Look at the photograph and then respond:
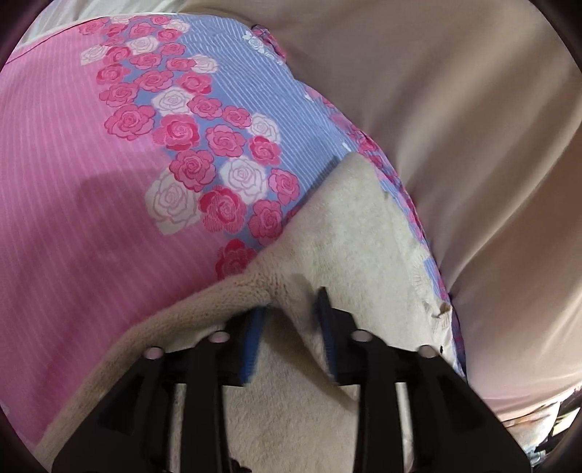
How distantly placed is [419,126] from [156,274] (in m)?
0.397

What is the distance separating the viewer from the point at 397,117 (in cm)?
30.0

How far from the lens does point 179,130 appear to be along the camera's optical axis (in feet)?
0.416

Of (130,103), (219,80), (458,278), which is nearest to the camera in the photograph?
(130,103)

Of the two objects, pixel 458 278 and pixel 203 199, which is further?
pixel 458 278

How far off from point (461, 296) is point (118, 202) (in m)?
0.591

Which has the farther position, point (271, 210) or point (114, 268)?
point (271, 210)

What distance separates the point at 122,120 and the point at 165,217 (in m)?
0.082

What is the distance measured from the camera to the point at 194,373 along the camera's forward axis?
2.19 inches

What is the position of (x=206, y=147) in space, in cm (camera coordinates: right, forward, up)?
(-5.9, 13.7, 6.6)

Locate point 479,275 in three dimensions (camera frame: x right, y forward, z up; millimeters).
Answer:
(389, 337, -70)

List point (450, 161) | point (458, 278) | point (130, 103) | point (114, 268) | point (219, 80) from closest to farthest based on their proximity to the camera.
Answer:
point (114, 268) < point (130, 103) < point (219, 80) < point (450, 161) < point (458, 278)

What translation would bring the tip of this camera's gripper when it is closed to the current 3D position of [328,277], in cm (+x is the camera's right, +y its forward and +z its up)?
(2.3, 0.4, 1.3)

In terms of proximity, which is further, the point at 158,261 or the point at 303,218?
the point at 303,218

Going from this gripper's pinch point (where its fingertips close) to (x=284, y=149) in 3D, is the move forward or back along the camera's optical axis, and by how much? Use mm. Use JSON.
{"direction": "forward", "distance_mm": 54}

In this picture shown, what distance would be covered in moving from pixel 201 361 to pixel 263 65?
0.985 ft

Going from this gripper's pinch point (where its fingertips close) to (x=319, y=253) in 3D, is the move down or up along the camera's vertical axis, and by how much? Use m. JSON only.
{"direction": "up", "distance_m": 0.028}

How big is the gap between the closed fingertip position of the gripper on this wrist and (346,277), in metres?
0.042

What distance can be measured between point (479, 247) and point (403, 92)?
0.309 meters

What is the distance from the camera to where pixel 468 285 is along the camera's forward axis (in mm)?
368

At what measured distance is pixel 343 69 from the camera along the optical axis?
0.282 m

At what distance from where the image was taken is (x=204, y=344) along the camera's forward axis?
0.226 ft

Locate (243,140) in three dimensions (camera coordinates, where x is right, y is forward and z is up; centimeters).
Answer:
(-3.7, 15.8, 7.8)

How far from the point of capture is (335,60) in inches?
10.85

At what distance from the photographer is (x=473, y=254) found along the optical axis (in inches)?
13.07

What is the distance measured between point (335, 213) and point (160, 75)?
0.190 meters

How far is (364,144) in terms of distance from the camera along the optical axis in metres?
0.348
